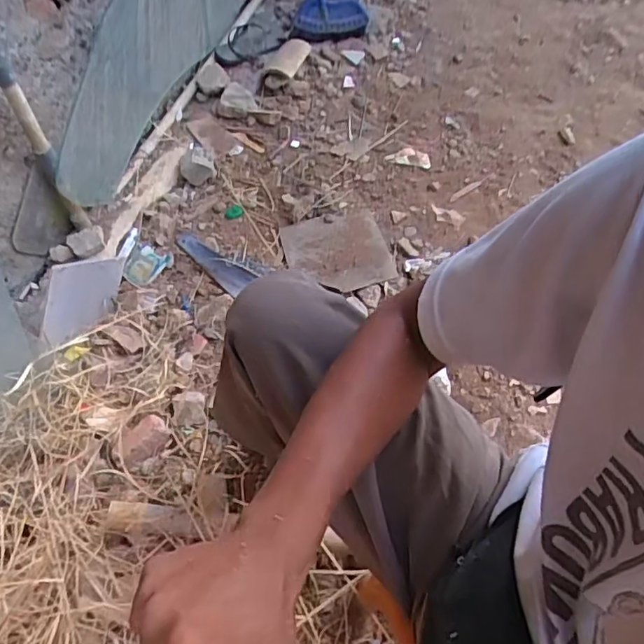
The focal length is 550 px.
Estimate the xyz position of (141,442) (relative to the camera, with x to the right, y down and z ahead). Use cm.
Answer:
(-29.5, 19.7, 89.7)

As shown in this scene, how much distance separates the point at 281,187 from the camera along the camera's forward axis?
1.279m

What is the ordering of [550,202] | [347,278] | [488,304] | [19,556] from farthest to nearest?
[347,278] → [19,556] → [488,304] → [550,202]

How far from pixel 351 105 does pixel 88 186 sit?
75.4cm

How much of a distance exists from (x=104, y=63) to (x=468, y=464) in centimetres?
106.1

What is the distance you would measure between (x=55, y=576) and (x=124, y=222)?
73.0 centimetres

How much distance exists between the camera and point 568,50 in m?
1.714

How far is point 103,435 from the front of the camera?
0.898 metres

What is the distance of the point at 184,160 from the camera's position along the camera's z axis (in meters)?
1.292

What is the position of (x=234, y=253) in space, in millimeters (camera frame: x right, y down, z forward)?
(-189, -148, 1189)

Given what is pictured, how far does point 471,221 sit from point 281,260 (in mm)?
444

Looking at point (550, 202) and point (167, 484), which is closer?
point (550, 202)

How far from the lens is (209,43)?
1629mm

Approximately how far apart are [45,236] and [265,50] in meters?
0.926

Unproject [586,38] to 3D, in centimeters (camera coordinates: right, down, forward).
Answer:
(83.7, -89.6, 173.9)

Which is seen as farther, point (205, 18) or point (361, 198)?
point (205, 18)

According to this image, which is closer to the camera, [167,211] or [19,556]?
[19,556]

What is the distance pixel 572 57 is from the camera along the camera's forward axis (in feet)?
5.528

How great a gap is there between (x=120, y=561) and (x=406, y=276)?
73.3 cm

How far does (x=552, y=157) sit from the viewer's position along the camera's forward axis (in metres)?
1.411

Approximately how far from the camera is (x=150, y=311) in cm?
108.7

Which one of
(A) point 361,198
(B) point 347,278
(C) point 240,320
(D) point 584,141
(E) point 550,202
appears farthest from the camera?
(D) point 584,141

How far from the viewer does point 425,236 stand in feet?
3.999
